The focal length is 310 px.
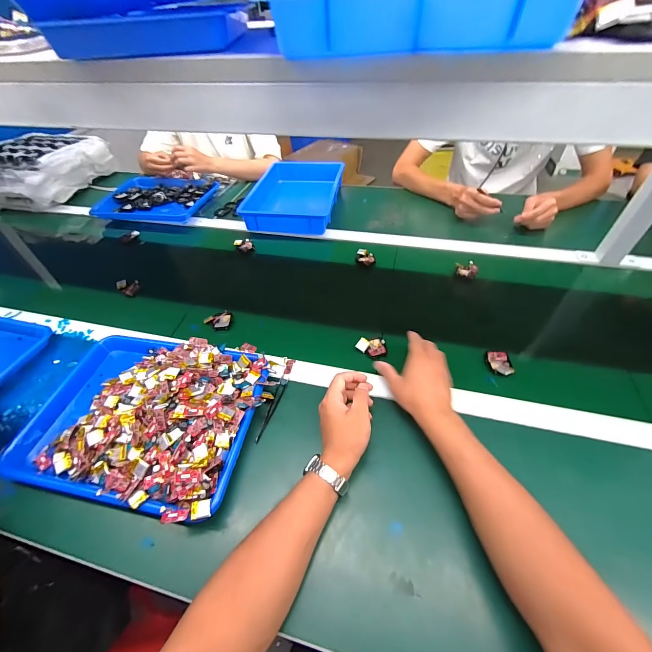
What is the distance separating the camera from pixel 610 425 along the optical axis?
1.512ft

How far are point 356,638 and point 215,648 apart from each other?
0.142m

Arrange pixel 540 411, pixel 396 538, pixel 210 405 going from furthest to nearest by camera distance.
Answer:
pixel 540 411
pixel 210 405
pixel 396 538

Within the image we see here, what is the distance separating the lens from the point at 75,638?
1.488 feet

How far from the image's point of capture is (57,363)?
568 mm

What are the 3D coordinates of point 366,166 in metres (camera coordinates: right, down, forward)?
(0.316, -1.238, 2.398)

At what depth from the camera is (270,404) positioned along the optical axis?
0.495 meters

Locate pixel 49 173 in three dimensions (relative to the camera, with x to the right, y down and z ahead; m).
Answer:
(-0.811, -0.447, 0.907)

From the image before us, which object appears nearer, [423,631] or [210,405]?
[423,631]

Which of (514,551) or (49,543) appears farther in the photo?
(49,543)

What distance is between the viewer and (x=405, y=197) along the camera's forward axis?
3.206 ft

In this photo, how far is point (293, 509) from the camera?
35.4 cm

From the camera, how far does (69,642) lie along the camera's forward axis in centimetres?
44.4

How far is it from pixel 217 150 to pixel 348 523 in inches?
47.12

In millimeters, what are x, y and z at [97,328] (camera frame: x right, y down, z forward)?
(-465, 4, 629)

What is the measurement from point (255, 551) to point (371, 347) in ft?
1.137

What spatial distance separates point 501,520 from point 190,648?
315 mm

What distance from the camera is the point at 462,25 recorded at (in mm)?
204

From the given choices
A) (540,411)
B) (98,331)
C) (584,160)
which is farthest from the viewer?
(584,160)

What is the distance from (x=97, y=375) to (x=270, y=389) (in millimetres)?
311

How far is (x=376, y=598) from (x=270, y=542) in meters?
0.135

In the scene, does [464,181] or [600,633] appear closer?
[600,633]

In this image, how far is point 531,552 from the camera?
0.299 metres
